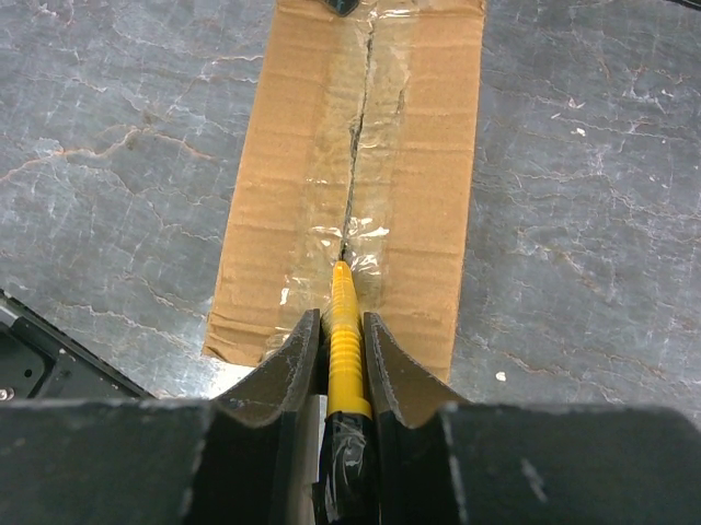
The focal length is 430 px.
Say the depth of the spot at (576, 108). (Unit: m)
It's roughly 0.343 m from the lens.

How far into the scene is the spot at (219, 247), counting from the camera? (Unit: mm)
343 mm.

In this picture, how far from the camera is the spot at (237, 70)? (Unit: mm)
Maybe 370 mm.

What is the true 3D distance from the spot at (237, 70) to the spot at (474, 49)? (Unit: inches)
About 9.3 in, straight-line.

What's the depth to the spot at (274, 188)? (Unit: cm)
About 20.3 cm.

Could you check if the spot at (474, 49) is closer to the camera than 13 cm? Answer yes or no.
no

